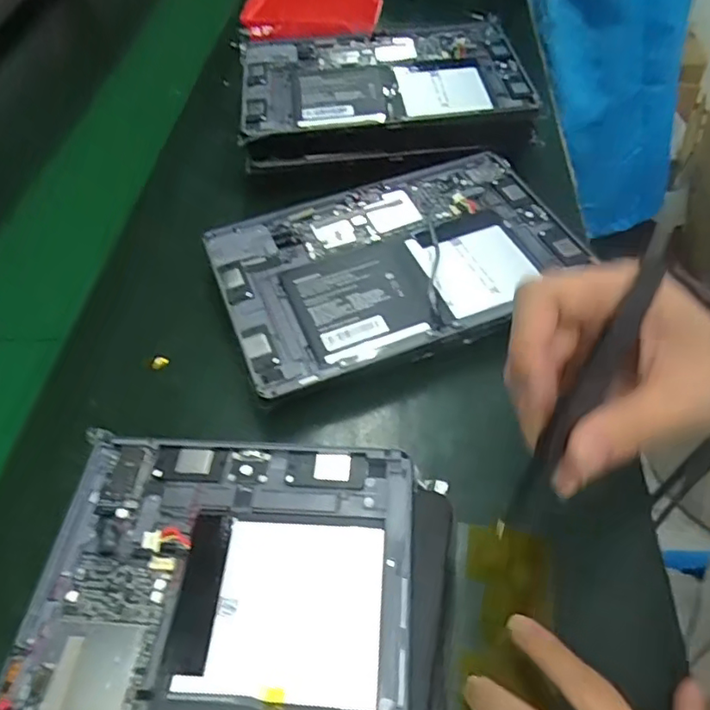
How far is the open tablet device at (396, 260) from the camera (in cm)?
41.9
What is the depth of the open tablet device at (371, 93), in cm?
53.3
